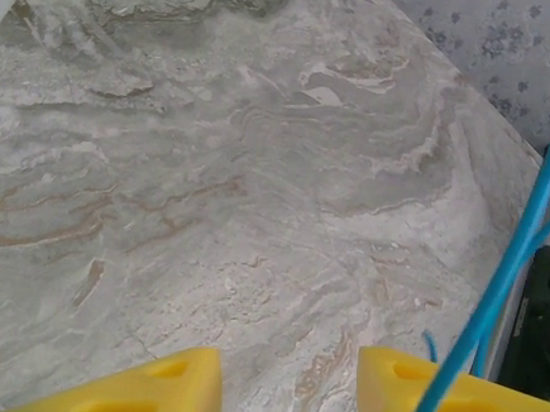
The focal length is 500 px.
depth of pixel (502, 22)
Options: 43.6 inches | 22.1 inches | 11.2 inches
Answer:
22.1 inches
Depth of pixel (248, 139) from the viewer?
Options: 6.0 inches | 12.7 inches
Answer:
12.7 inches
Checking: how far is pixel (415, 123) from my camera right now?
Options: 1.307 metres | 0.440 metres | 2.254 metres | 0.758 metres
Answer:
0.440 metres
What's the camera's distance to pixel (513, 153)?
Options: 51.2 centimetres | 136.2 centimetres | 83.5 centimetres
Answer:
51.2 centimetres
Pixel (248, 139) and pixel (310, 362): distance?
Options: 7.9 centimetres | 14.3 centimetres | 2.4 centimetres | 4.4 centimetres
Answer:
14.3 centimetres
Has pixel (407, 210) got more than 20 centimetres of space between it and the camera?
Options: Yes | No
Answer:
Yes
